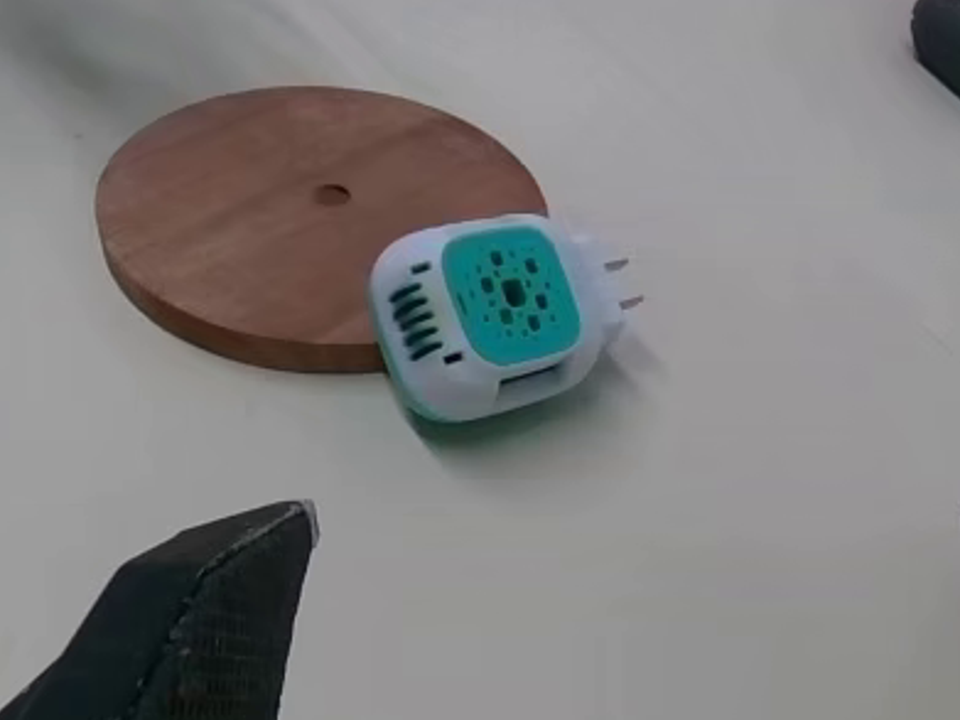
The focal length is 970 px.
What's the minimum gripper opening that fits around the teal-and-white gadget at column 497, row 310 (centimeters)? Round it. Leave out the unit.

7

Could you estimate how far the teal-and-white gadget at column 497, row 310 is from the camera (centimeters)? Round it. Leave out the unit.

25

